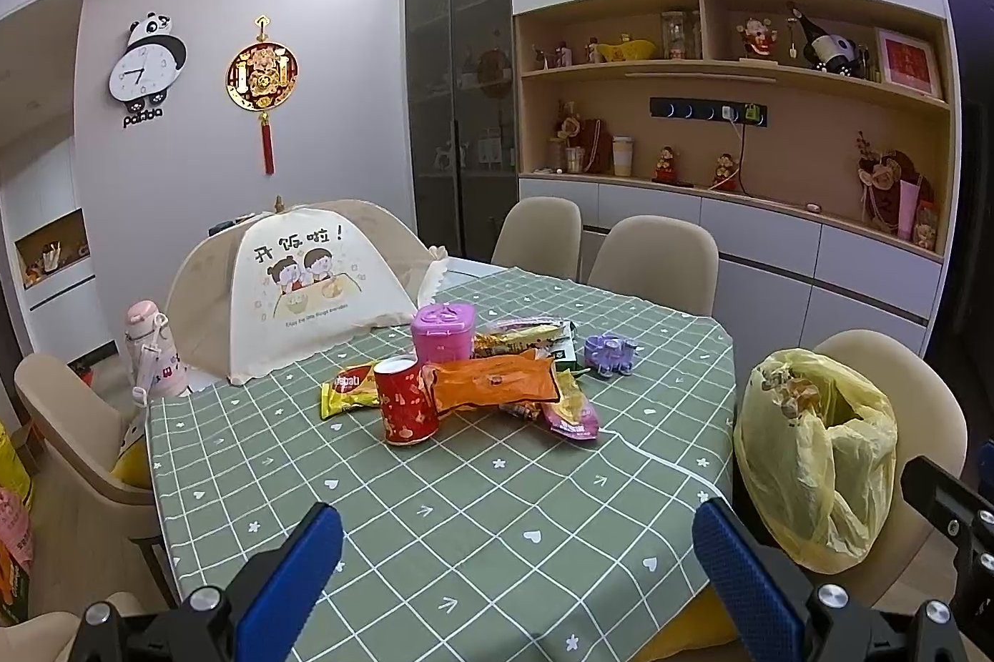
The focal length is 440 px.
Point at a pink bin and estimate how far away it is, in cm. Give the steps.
Position in the image: (442, 326)
Edge pixels: (412, 333), (473, 333)
Apparent size = 473 - 412 = 61 px
True size ~ 8.0 cm
Depth = focal length * true size / apparent size = 440 * 8.0 / 61 = 57.7 cm
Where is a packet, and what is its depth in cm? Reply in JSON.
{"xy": [350, 391], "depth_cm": 56.5}
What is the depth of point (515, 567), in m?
0.347
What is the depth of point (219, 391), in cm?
61.0
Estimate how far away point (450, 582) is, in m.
0.334
